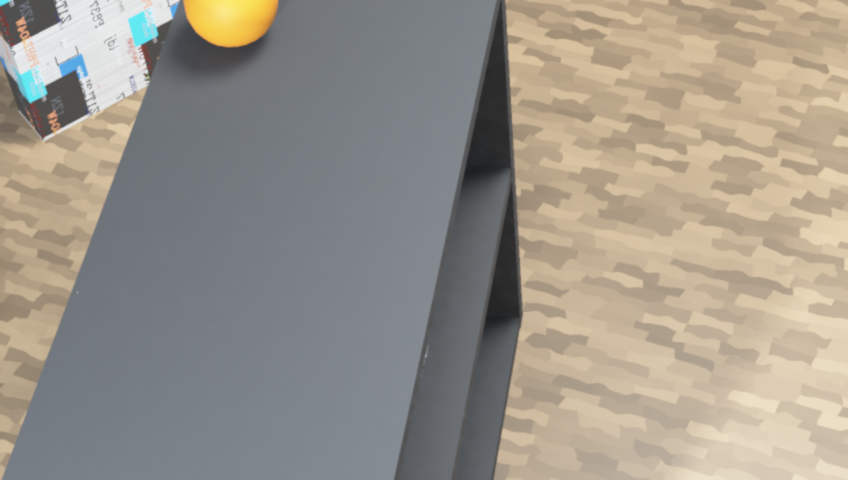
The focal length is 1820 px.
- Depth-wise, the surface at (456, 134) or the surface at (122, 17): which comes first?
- The surface at (456, 134), by the look of it.
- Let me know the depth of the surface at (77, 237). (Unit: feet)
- The depth is 5.6 ft.
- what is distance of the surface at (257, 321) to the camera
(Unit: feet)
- Roughly 3.7 ft from the viewpoint.
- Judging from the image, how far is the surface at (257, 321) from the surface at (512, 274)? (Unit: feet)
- 1.5 ft or so.
